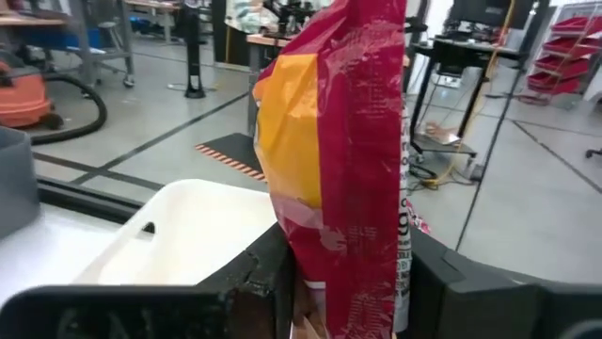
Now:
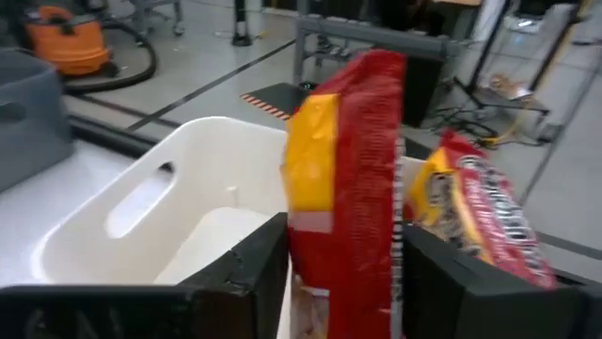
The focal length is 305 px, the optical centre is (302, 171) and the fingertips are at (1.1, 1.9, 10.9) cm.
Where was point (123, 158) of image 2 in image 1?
[93, 219]
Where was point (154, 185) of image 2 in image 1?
[139, 245]
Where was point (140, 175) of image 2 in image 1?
[128, 236]
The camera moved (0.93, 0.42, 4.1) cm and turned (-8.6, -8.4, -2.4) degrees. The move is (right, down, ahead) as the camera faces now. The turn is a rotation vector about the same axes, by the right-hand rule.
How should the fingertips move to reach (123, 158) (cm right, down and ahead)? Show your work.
Same point in image 1: (93, 219)
Lens distortion: small
Without the rotation = (93, 219) rotated by (8.6, 8.4, 2.4) degrees = (154, 164)
Parallax in x = 154 - 123 = 31 px
Pixels from centre = 154 - 302 = -148 px
Depth = (focal length · move right - pixels from centre · move ahead) / parallax = (305 · 0.93 - (-148) · 4.1) / 31 = (283.65 - (-606.8)) / 31 = 890.45 / 31 = 28.7 cm
Right of the camera ≈ -17.0 cm
Down from the camera ≈ -1.2 cm
Offset = (right, down, depth) - fingertips = (-17.0, -1.2, 28.7) - (1.1, 1.9, 10.9) = (-18.1, -3.1, 17.8) cm
If I closed now, would that point be between the fingertips? no
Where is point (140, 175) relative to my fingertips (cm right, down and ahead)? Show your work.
Same point in image 1: (128, 236)
Lens distortion: small
Without the rotation = (128, 236) rotated by (8.6, 8.4, 2.4) degrees = (184, 181)
Parallax in x = 184 - 140 = 44 px
Pixels from centre = 184 - 302 = -118 px
Depth = (focal length · move right - pixels from centre · move ahead) / parallax = (305 · 0.93 - (-118) · 4.1) / 44 = (283.65 - (-483.8)) / 44 = 767.45 / 44 = 17.4 cm
Right of the camera = (x - centre x) · depth / focal length = (140 - 302) · 17.4 / 305 = -9.2 cm
Down from the camera = (y - centre y) · depth / focal length = (175 - 171) · 17.4 / 305 = 0.2 cm
Offset = (right, down, depth) - fingertips = (-9.2, 0.2, 17.4) - (1.1, 1.9, 10.9) = (-10.3, -1.7, 6.5) cm
If I closed now, would that point be between the fingertips? no
